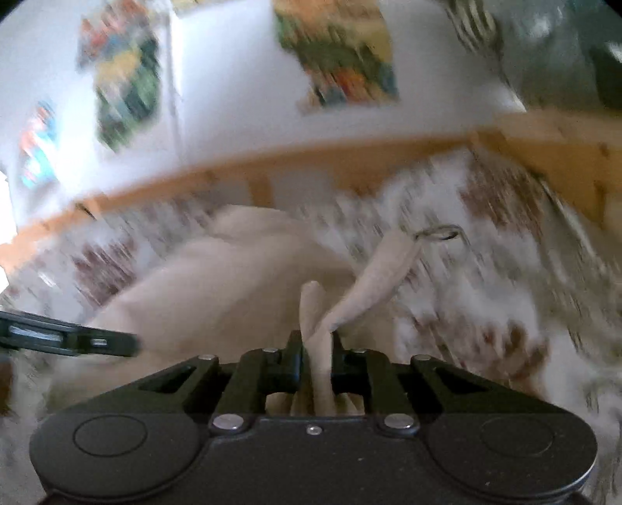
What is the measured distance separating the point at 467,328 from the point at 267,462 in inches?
10.49

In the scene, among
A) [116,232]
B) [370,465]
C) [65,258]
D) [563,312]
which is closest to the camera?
[370,465]

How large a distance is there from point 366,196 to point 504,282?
35.0 centimetres

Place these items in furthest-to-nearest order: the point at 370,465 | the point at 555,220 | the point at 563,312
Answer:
1. the point at 555,220
2. the point at 563,312
3. the point at 370,465

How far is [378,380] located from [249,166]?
615 millimetres

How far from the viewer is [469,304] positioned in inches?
10.94

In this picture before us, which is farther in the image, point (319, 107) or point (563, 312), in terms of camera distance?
point (319, 107)

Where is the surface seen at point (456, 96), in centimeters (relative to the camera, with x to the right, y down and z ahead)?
(34.9, -42.1, 56.7)

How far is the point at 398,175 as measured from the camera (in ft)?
1.90

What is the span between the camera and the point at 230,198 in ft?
2.11

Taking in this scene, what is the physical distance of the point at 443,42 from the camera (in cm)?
51.4

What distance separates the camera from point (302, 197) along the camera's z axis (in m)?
0.64

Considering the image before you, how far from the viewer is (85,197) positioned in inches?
25.19

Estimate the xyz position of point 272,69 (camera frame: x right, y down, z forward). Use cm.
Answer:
(-10.0, -47.1, 57.8)

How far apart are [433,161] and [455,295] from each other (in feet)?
1.08

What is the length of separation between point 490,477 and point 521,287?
0.30 metres

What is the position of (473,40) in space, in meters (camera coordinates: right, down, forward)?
(0.298, -0.425, 0.358)

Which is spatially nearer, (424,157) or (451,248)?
(451,248)

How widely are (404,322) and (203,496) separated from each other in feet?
0.96

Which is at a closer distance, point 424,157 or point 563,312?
point 563,312

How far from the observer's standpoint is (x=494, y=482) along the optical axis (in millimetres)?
32

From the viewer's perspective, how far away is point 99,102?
0.60 meters

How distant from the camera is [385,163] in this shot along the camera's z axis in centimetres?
58.7
